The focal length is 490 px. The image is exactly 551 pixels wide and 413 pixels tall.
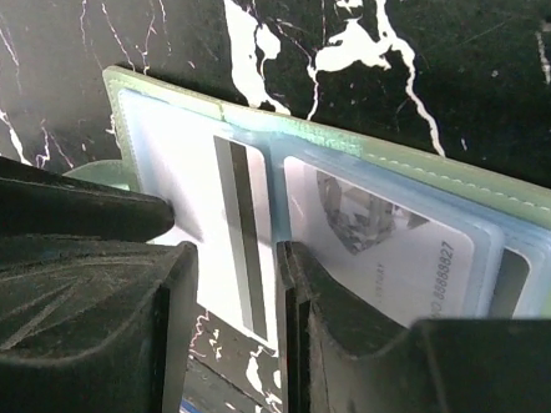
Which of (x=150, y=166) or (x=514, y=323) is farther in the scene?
(x=150, y=166)

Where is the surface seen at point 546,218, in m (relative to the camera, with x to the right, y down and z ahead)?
(0.055, 0.002, 0.100)

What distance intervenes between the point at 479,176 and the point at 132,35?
0.366 ft

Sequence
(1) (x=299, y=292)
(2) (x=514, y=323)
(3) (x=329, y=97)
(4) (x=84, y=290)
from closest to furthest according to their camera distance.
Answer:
(2) (x=514, y=323), (1) (x=299, y=292), (3) (x=329, y=97), (4) (x=84, y=290)

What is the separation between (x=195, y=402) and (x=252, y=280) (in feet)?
0.57

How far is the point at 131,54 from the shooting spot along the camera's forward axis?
15.8cm

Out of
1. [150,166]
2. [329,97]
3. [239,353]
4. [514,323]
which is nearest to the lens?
[514,323]

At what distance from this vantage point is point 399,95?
0.358 ft

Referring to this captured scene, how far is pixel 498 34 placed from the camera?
91 millimetres

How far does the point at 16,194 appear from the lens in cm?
14.7

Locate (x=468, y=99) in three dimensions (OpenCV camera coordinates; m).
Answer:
(0.039, -0.022, 0.100)

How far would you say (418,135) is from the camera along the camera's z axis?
0.11 m

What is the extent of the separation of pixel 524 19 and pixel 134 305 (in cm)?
8.7

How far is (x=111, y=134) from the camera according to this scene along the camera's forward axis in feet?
0.63

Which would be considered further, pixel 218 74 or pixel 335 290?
pixel 218 74

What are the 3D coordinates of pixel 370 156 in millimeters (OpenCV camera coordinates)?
(23, -12, 121)

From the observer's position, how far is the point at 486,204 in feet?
0.35

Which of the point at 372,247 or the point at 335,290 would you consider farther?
the point at 372,247

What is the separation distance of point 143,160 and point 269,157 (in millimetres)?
64

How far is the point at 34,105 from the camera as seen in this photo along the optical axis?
0.22m

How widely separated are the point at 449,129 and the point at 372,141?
19 mm

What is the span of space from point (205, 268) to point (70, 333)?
0.12 metres

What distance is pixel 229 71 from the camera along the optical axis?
0.14 metres
